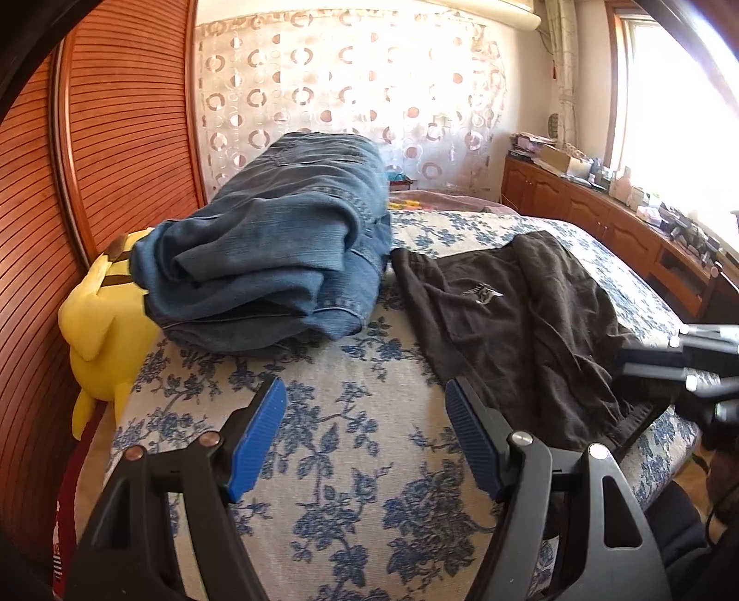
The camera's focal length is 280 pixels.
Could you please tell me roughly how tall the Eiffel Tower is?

About 330 metres.

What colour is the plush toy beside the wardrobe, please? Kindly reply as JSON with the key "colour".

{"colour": "yellow"}

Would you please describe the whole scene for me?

This is a bright room seen from just behind a gripper's open jaws, with clothing lying on a surface covered in floral fabric. There are slatted wooden doors on the left, a patterned curtain at the back, and a cluttered wooden cabinet beneath a window on the right.

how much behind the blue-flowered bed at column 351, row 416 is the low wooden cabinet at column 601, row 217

around 0.937 m

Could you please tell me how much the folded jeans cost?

I'm afraid the photo can't show what the jeans cost.

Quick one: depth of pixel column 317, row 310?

around 0.171 m

